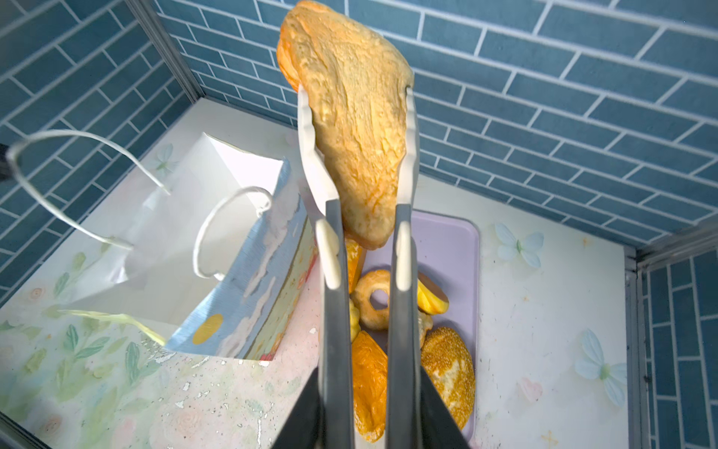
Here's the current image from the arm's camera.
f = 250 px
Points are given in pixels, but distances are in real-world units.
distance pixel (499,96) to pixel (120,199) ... 0.816 m
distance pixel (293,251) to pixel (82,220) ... 0.622 m
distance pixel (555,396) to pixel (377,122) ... 0.537 m
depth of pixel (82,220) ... 0.603 m
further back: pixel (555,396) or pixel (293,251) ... pixel (555,396)
